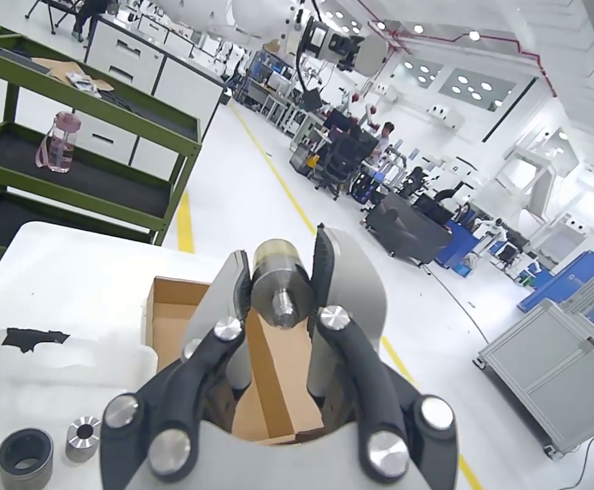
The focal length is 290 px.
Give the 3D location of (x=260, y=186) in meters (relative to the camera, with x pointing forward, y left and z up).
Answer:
(3.147, 0.403, 0.621)

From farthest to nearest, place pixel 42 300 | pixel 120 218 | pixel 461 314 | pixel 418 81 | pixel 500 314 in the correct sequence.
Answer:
pixel 418 81 > pixel 500 314 > pixel 461 314 > pixel 120 218 > pixel 42 300

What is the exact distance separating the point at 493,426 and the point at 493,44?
627.4cm

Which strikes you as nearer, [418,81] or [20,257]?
[20,257]

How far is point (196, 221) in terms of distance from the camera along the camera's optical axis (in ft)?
6.576

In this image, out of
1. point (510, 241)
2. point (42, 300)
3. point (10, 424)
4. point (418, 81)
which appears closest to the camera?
point (10, 424)

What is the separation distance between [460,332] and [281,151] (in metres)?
3.841

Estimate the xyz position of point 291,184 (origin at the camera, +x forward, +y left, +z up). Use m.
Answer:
(3.802, 0.085, 0.781)

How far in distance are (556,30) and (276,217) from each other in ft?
13.946

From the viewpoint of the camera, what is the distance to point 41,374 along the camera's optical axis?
0.373 m

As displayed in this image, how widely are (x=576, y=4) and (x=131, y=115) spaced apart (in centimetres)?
466.1

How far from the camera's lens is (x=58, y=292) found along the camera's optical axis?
0.499 m

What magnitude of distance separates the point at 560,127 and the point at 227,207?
6237 millimetres

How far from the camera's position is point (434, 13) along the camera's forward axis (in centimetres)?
516.5

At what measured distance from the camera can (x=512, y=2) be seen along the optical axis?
352.7cm

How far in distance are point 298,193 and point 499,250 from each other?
4.728 m

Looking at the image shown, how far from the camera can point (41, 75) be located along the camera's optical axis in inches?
27.99

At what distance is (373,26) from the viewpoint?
641.5cm

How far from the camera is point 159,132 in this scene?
873 millimetres

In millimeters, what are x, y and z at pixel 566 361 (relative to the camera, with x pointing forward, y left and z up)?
(1942, -1927, -831)

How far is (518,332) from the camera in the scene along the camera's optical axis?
2.218 m

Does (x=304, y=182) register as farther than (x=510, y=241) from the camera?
No
